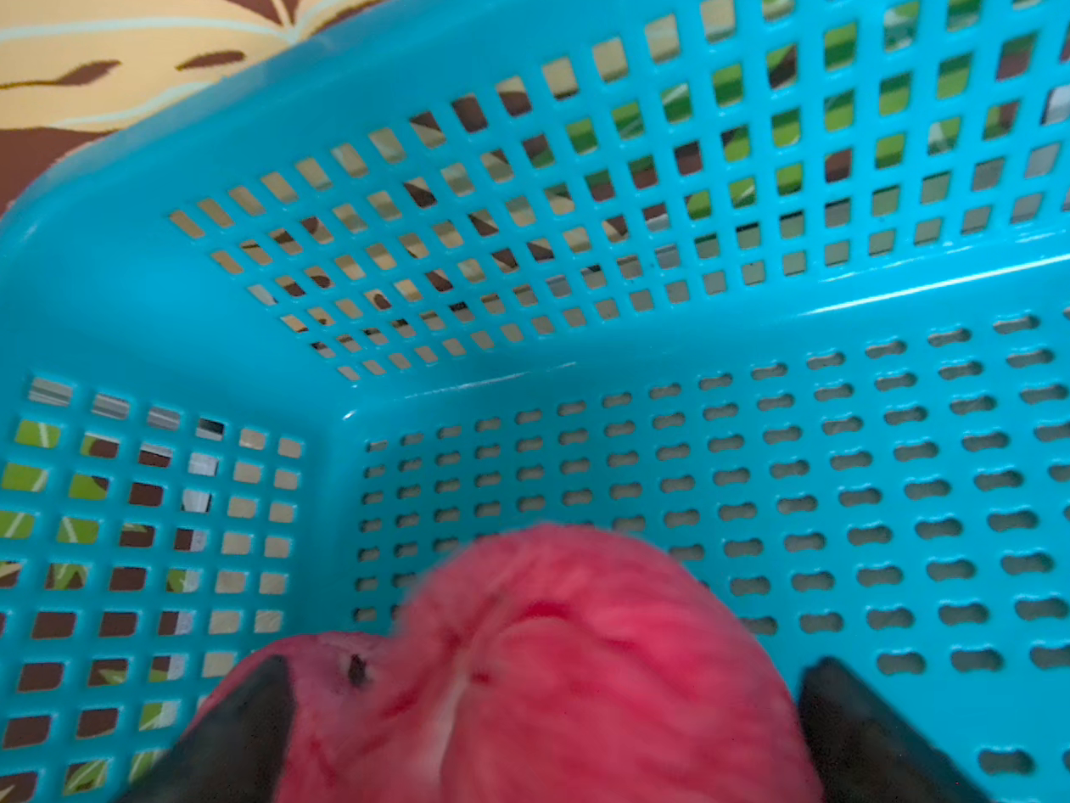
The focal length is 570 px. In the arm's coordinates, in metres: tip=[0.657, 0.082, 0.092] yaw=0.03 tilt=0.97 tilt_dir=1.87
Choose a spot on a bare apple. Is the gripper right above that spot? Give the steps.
Bare apple: pixel (557, 747)
Going straight down, the gripper lands at: (550, 692)
Error right in the picture ≈ 0.010 m
Error up in the picture ≈ -0.005 m
Picture right, in the arm's axes = (cos(yaw), sin(yaw)) = (cos(0.03), sin(0.03)) = (1.000, 0.030)
Picture up, in the arm's axes = (-sin(yaw), cos(yaw)) = (-0.030, 1.000)
Move = error right * picture right + error up * picture up = 0.010 * (1.000, 0.030) + (-0.005) * (-0.030, 1.000) = (0.010, -0.005) m
Target = tip + move = (0.657, 0.082) + (0.010, -0.005) = (0.667, 0.077) m
Distance to move = sqrt(0.010^2 + (-0.005)^2) = 0.011 m
Lined up (within 0.02 m)? 0.011 < 0.02, so yes
